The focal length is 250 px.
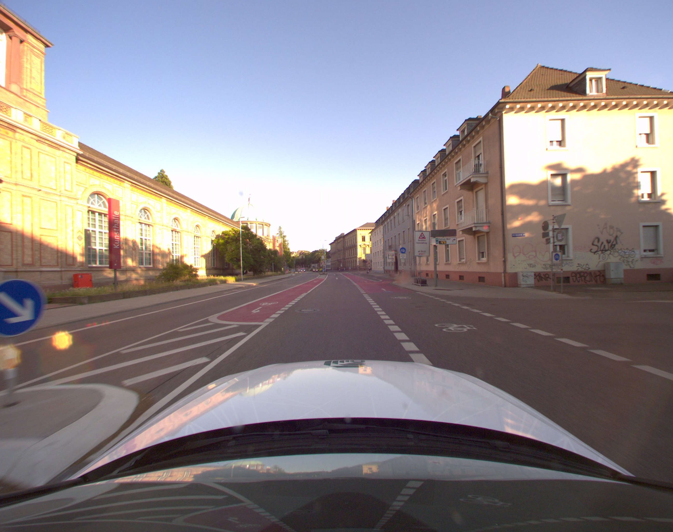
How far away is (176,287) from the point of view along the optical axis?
64.0 feet

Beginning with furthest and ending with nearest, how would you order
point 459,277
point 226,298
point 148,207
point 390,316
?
point 148,207 → point 459,277 → point 226,298 → point 390,316

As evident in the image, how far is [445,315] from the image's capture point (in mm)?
7525

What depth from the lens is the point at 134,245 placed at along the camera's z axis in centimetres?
2294

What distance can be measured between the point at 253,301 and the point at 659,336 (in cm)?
1313

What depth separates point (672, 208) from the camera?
15690 millimetres

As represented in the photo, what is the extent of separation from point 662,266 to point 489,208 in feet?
34.8

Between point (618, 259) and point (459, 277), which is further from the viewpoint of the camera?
point (459, 277)

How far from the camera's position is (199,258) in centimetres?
3546

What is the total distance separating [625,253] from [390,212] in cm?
3827

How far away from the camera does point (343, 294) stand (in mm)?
14357

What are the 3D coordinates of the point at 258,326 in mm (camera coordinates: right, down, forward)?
(-2197, 1610, 6675)

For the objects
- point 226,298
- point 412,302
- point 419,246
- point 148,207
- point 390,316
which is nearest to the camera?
point 390,316

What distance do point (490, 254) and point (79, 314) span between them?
22.2m

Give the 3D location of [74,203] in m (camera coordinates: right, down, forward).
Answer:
(-17.66, -4.01, 16.70)

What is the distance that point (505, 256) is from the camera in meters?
15.9

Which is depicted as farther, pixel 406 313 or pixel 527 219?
pixel 527 219

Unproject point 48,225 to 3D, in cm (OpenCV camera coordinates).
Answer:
(-1776, -234, 1527)

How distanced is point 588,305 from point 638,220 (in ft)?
39.4

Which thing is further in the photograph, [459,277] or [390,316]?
[459,277]

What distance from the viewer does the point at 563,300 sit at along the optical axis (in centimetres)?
1074

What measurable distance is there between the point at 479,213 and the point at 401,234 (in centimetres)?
2249

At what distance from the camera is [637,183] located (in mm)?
15677
